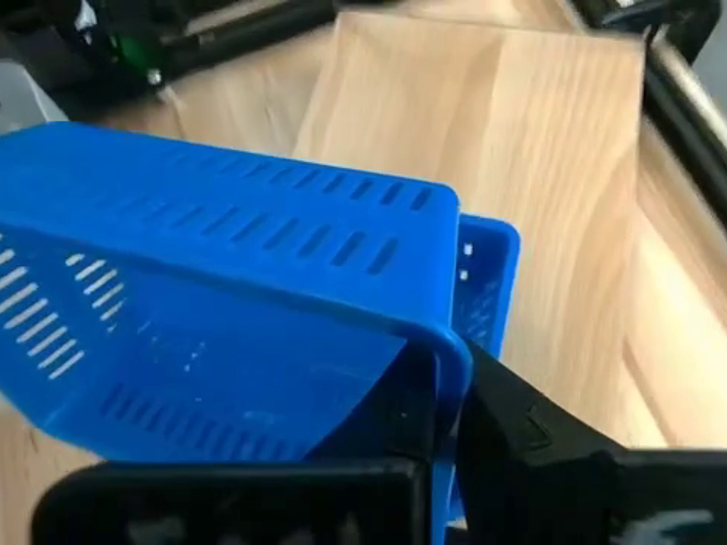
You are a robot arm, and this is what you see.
For this photo, is the spot at pixel (x=485, y=118) or the tilted blue slatted plastic basket @ (x=188, y=303) closer to the camera? -> tilted blue slatted plastic basket @ (x=188, y=303)
Between the spot at pixel (x=402, y=280) and the spot at pixel (x=12, y=26), how much farther out is the latter? (Unit: cm) No need to be exact. Just the number. -> 24
Tell me which of the spot at pixel (x=123, y=37) and the spot at pixel (x=564, y=132) sits nearer to the lens. -> spot at pixel (x=564, y=132)
Camera distance of the spot at pixel (x=311, y=403)? (Unit: cm) No need to be exact. Just the number. -> 17
how about the spot at pixel (x=723, y=394), is it farther than 10 cm from the camera -> Yes
What's the distance between the tilted blue slatted plastic basket @ (x=188, y=303) and the spot at pixel (x=564, y=132)? (Unit: cm) No need to be exact. Just the number. -> 23
